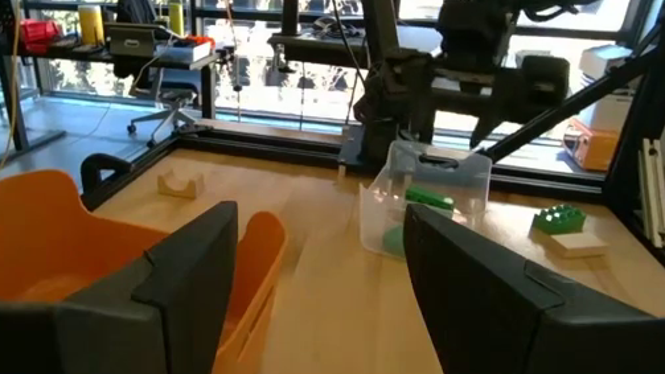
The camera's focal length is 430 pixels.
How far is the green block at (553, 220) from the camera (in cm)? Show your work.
True size ≈ 6.7 cm
Opposite edges: (533, 220), (585, 220)
Size in pixels = 585 - 533 = 52 px
Distance from the camera = focal length · true size / size in pixels = 430 · 6.7 / 52 = 55.4 cm
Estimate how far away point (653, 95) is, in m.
0.581
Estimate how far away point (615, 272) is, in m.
0.500
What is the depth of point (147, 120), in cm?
341.4
